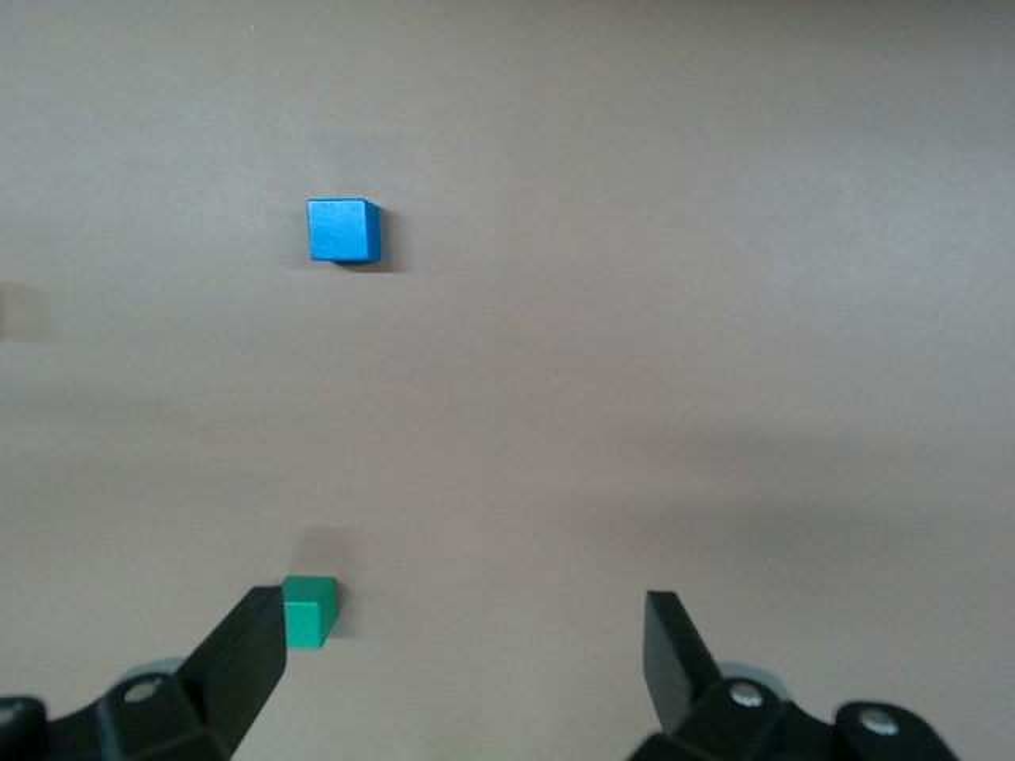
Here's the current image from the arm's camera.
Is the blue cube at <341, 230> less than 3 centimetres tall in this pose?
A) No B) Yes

A) No

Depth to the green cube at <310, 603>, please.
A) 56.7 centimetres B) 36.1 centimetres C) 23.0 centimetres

A) 56.7 centimetres

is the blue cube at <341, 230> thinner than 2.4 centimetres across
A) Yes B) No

B) No

